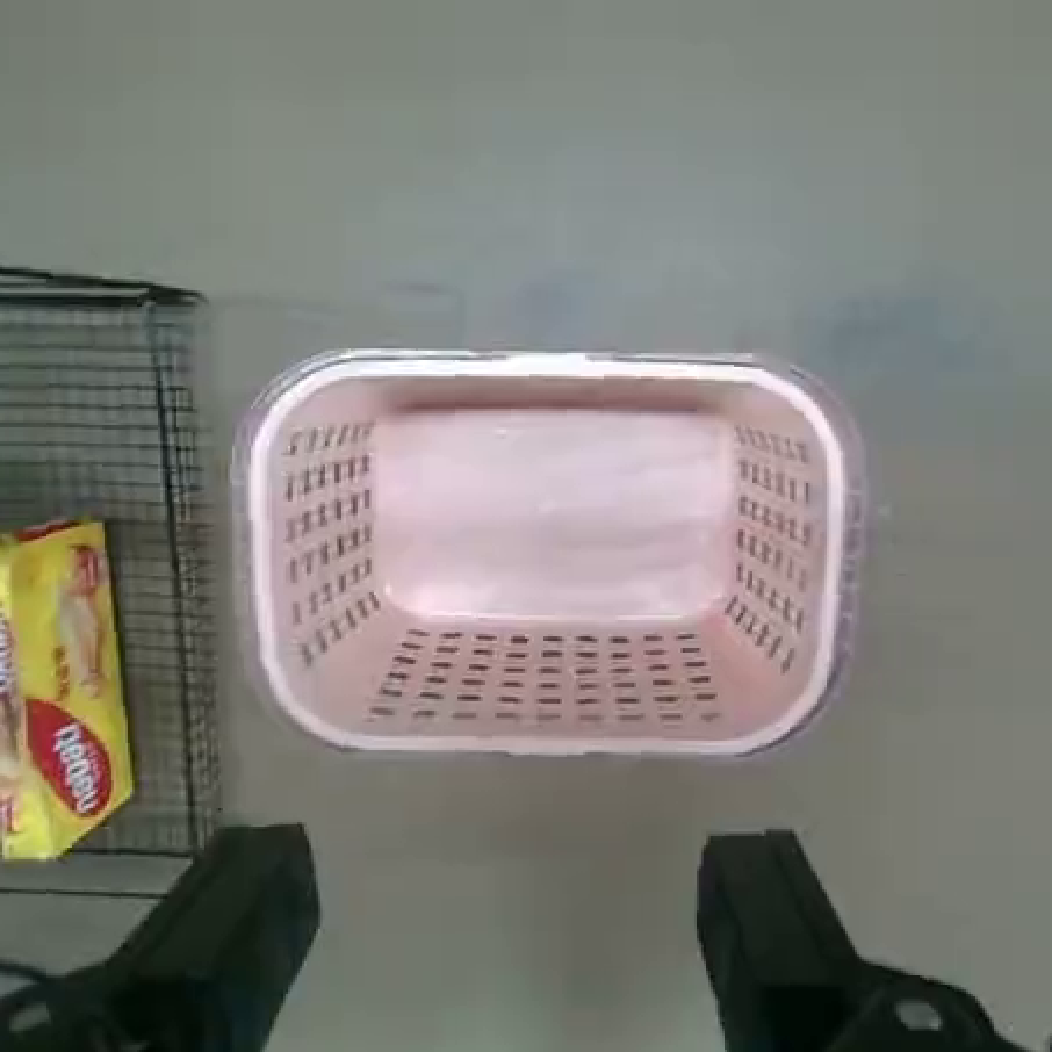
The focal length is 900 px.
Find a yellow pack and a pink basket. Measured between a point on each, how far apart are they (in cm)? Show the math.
Yellow pack: at (42, 688), depth ≈ 54.6 cm
Pink basket: at (556, 672), depth ≈ 54.8 cm
Offset in the image plane ≈ 31.4 cm
Depth offset = 54.8 - 54.6 = 0.2 cm
Straight-line distance = sqrt(offset in the image plane^2 + depth offset^2) = sqrt(31.4^2 + 0.2^2) = 31.4 cm
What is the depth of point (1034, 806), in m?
0.640
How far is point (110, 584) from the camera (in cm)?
60.2
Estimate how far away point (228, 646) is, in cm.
62.1
